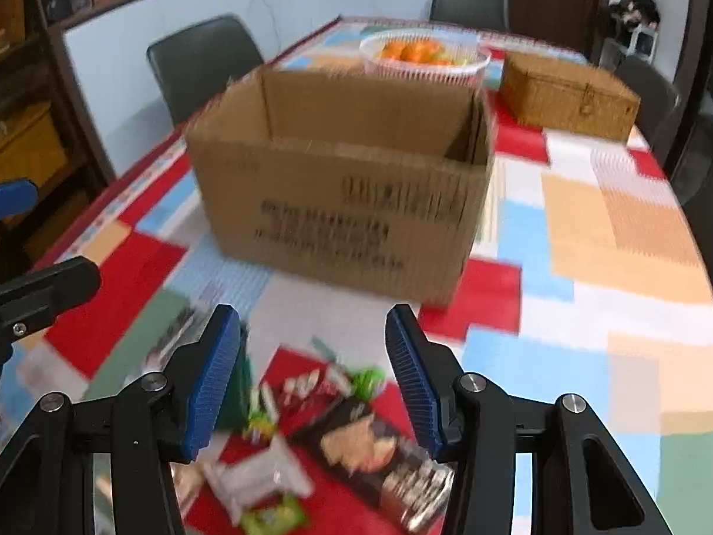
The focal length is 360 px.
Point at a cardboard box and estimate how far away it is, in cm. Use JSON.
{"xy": [331, 178], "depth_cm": 24.3}
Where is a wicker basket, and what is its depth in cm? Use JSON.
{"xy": [550, 93], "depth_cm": 47.5}
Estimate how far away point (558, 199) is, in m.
0.391
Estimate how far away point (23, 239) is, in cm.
91.7
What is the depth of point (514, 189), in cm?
41.2
